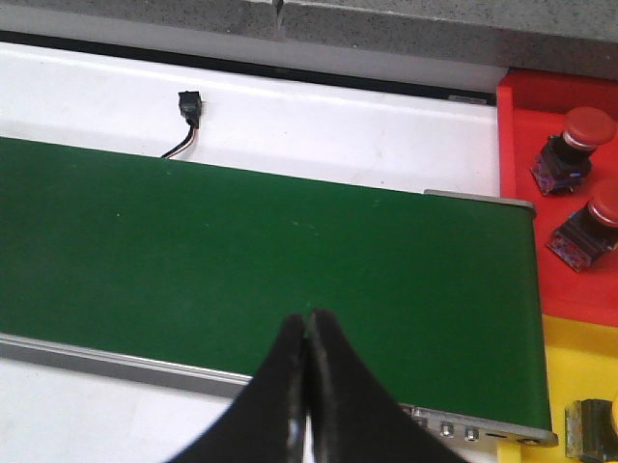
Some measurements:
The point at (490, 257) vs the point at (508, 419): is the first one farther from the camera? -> Yes.
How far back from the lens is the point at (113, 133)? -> 46.9cm.
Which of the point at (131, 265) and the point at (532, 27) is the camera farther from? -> The point at (532, 27).
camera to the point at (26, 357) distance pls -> 33.6cm.
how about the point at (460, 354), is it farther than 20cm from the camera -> Yes.
